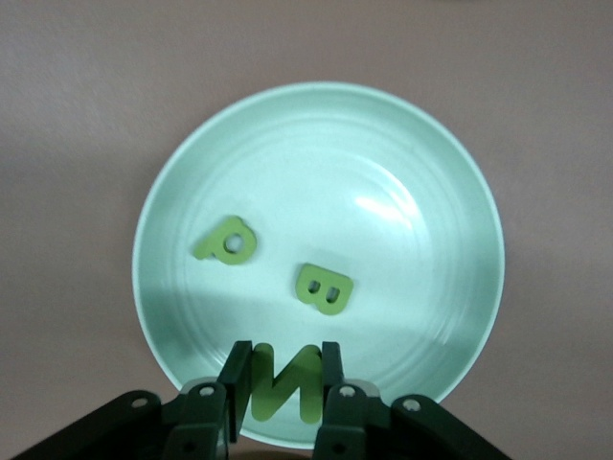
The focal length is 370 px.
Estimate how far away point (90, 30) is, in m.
0.20
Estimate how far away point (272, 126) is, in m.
0.20
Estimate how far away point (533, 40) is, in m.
0.21
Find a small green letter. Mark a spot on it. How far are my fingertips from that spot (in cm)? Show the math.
Where the fingertips would meet: at (286, 374), depth ≈ 16.4 cm
Small green letter: at (215, 244), depth ≈ 20.3 cm
Forward = object depth - fingertip depth = 20.3 - 16.4 = 3.9 cm
Right of the fingertips ≈ -4.1 cm
Down from the fingertips ≈ -5.6 cm
Total distance = √(forward² + right² + down²) = √(3.9² + (-4.1)² + (-5.6)²) = 8.0 cm
